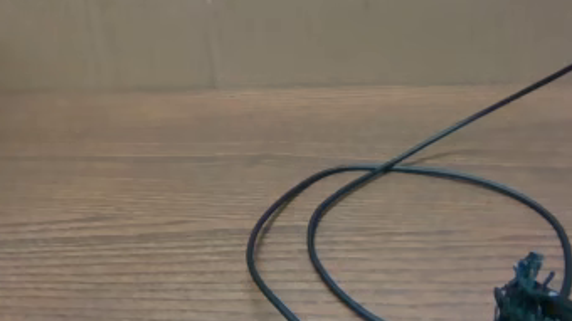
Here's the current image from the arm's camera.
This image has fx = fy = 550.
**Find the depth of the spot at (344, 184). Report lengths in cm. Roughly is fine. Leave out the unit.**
47

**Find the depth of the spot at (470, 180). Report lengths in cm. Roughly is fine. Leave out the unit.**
46

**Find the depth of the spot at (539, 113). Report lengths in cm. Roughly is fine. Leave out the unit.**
55

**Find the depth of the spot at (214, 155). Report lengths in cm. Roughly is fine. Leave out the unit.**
52

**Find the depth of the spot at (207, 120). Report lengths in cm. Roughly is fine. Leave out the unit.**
58

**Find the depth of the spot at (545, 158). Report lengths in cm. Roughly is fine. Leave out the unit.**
48

